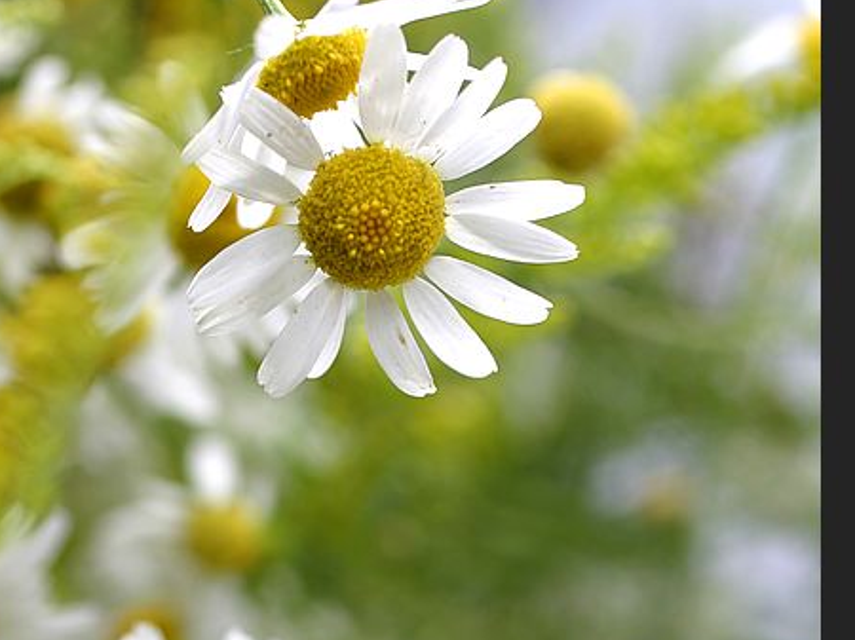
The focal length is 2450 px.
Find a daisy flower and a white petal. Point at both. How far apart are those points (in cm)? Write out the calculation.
Daisy flower: pixel (384, 223), depth: about 21.2 cm
White petal: pixel (517, 200), depth: about 22.3 cm
Offset in the image plane: about 1.2 cm
Depth offset = 22.3 - 21.2 = 1.1 cm
Straight-line distance = sqrt(offset in the image plane^2 + depth offset^2) = sqrt(1.2^2 + 1.1^2) = 1.6 cm
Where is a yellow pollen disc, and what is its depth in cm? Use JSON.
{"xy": [373, 217], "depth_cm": 21.2}
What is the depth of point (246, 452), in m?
0.37
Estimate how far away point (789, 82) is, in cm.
28.4
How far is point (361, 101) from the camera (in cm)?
20.9
